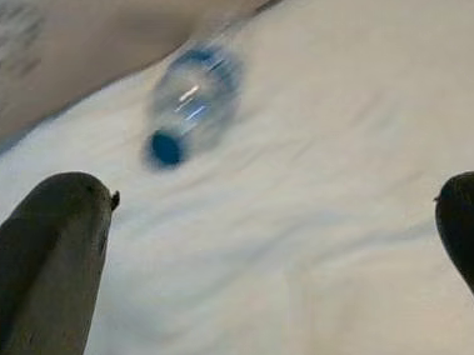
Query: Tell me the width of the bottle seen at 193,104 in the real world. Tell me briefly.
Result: 7.3 cm or so.
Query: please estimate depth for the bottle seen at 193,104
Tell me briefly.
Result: Approximately 41.7 cm.
